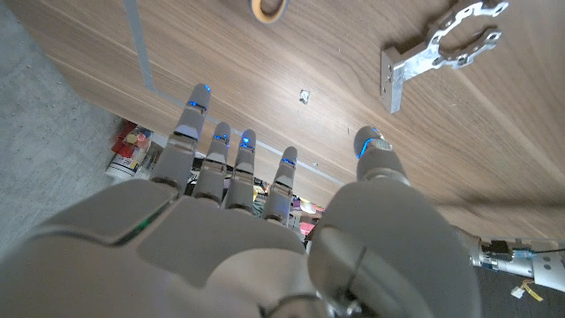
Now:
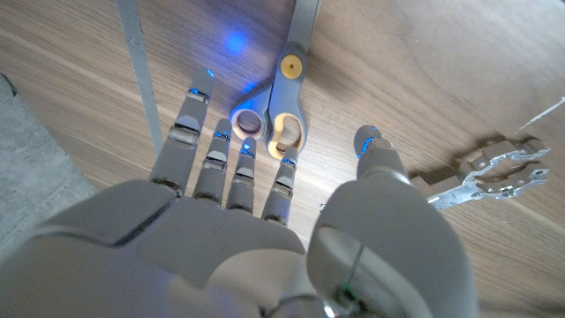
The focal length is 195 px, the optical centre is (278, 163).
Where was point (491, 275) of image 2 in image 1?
[433, 166]
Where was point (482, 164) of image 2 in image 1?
[448, 23]
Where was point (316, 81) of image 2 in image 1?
out of view
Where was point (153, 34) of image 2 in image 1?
out of view
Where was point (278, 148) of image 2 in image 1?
[262, 10]
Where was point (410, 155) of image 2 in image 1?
[389, 21]
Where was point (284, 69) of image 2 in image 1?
out of view
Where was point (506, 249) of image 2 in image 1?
[449, 136]
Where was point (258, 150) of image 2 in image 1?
[241, 14]
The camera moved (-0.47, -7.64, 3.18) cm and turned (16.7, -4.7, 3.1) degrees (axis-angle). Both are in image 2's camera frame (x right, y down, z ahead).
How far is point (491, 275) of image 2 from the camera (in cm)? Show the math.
In image 1: (433, 166)
Lens distortion: small, but non-square pixels can throw off triangulation
Estimated depth ~ 34.1 cm
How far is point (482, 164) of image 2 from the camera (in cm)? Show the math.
In image 1: (448, 23)
Lens distortion: small, but non-square pixels can throw off triangulation
Estimated depth ~ 17.2 cm
